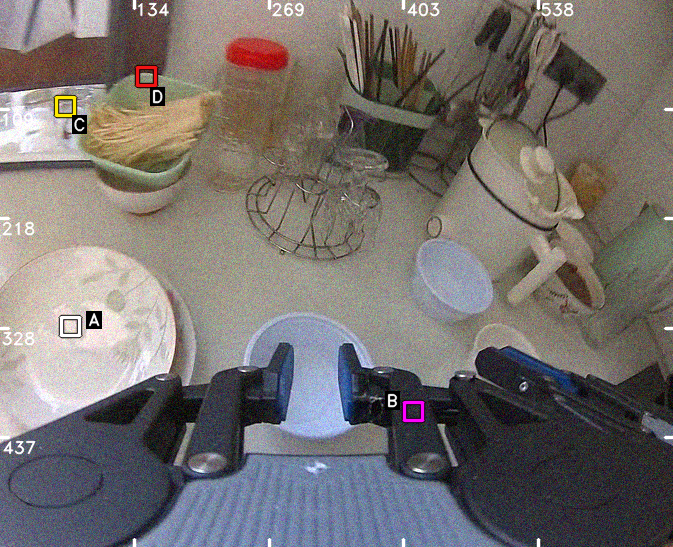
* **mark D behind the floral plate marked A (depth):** 2.7 inches
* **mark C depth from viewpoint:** 15.2 inches
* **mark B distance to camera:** 3.2 inches
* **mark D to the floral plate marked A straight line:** 11.6 inches
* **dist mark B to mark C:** 22.5 inches
